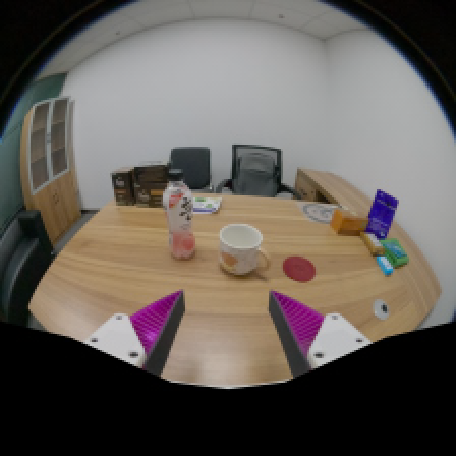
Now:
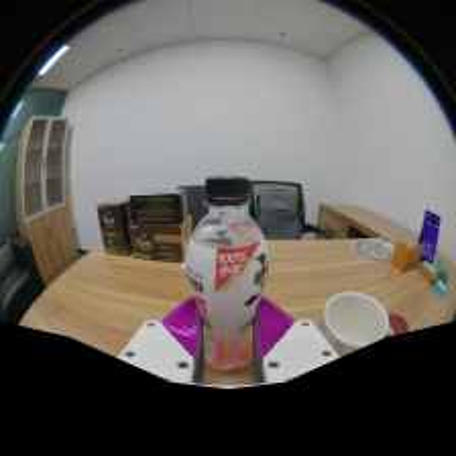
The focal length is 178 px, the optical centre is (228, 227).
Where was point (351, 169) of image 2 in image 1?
[335, 141]
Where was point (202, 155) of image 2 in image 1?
[195, 120]
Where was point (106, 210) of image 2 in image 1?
[118, 176]
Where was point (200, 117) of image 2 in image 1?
[194, 87]
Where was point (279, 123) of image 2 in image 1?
[268, 93]
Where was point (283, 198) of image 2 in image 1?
[261, 161]
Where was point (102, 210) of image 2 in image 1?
[115, 176]
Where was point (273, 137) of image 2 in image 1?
[261, 106]
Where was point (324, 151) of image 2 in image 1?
[311, 121]
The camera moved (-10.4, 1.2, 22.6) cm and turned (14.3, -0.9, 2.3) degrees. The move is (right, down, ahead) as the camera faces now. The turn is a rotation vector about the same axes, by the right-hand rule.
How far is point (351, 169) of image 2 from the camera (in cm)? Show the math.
In image 1: (335, 141)
Lens distortion: too large to triangulate
Depth by eye ≈ 136.6 cm
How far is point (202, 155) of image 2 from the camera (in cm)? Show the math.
In image 1: (195, 120)
Lens distortion: too large to triangulate
Depth by eye ≈ 149.6 cm
